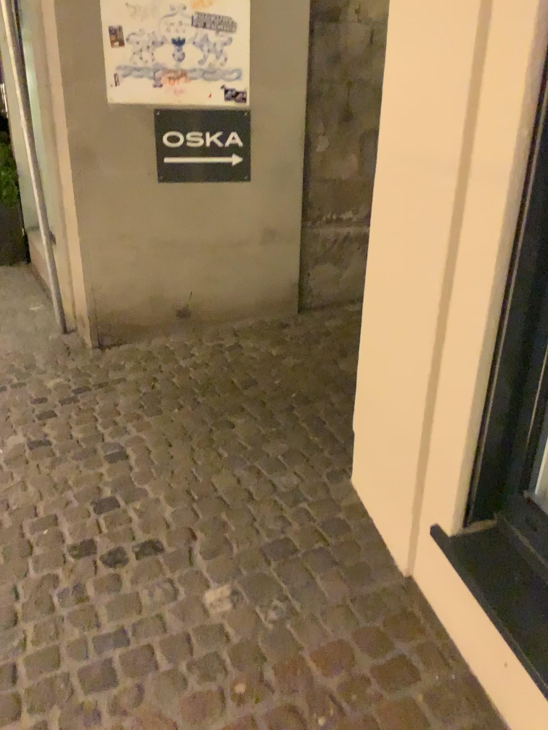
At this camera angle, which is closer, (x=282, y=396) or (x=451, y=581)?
(x=451, y=581)

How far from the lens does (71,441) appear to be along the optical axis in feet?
8.70

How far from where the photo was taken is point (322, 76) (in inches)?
143

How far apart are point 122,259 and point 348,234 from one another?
1.49 meters

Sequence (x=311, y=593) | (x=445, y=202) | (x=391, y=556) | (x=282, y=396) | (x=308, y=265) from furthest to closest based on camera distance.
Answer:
(x=308, y=265) → (x=282, y=396) → (x=391, y=556) → (x=311, y=593) → (x=445, y=202)

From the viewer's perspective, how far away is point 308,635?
1630mm

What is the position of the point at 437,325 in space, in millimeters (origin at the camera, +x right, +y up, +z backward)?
(413, 81, -1515)

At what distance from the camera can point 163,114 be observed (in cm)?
341

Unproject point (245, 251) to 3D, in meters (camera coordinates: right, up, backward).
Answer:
(-0.18, 0.68, -3.85)

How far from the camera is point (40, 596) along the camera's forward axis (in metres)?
1.77

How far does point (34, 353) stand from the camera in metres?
3.77

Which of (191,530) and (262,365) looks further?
(262,365)

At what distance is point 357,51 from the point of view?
362cm

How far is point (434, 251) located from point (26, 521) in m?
1.65

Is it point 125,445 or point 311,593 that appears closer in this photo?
point 311,593

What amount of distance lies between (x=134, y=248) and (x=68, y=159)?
24.9 inches

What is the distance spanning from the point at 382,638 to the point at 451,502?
0.42 meters

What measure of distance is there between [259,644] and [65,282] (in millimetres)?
3070

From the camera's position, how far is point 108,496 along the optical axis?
88.4 inches

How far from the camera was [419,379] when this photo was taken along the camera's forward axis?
162cm

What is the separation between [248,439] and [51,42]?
258 cm

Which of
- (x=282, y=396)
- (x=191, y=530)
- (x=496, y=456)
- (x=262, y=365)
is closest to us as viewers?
(x=496, y=456)

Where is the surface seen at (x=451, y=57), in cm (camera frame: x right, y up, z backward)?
(40, 68, -135)
